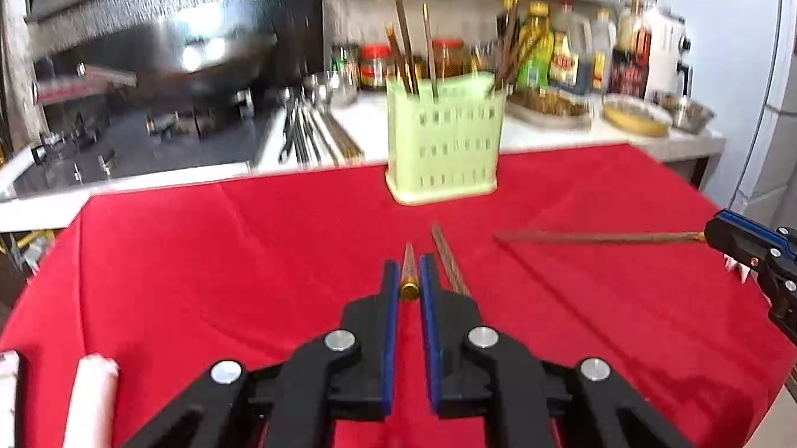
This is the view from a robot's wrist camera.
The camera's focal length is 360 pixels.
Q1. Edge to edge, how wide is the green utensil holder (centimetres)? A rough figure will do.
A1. Roughly 14 cm

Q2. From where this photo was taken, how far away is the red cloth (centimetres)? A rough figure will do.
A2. Roughly 31 cm

